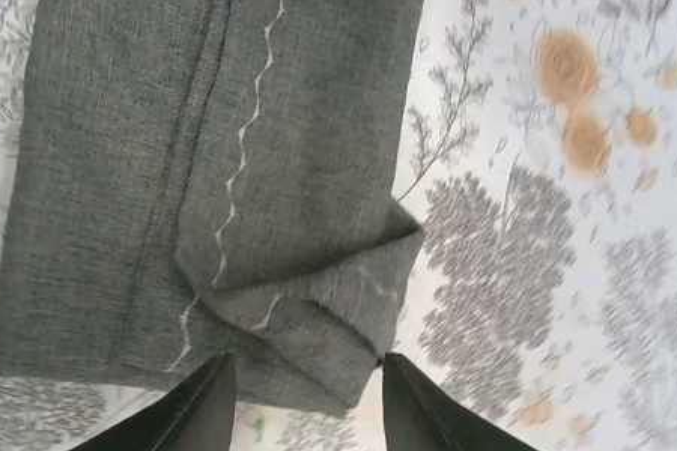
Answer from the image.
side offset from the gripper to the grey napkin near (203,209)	1.7 in left
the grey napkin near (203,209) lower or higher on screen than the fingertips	higher
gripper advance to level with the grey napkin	3.9 in
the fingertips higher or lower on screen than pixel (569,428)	higher
